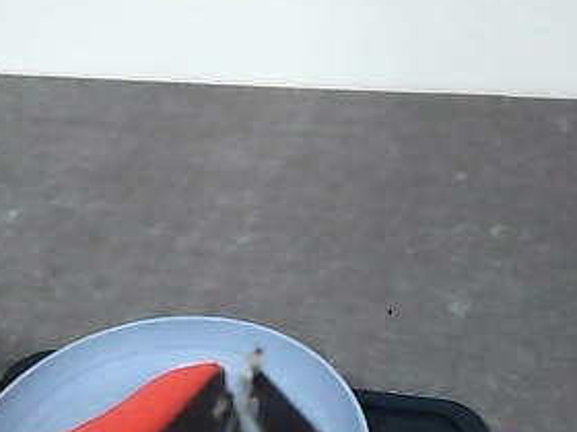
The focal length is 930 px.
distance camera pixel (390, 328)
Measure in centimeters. Approximately 54.6 cm
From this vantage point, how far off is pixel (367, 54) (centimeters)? Approximately 77.9 cm
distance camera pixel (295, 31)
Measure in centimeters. Approximately 78.1 cm
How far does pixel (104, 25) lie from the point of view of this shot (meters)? Approximately 0.819 m
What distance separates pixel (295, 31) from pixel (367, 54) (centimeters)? Approximately 6.3 cm
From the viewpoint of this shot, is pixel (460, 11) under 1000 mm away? Yep
